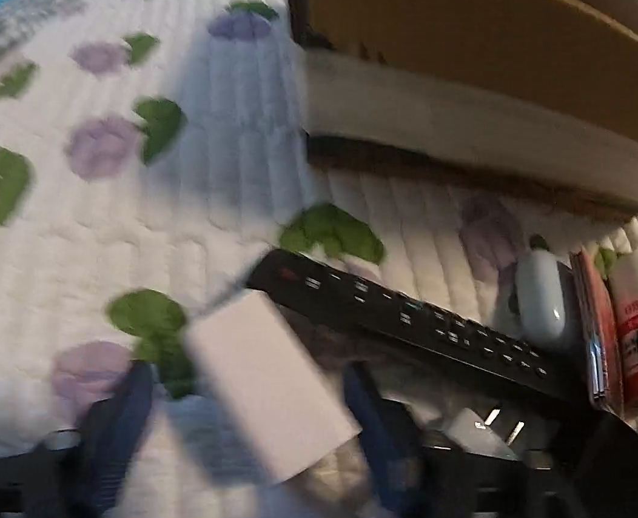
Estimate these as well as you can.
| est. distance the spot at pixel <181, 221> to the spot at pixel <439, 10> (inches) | 4.9 |
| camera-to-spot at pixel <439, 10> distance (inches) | 3.4 |
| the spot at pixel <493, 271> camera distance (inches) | 6.3 |
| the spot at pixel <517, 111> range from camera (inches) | 4.6 |
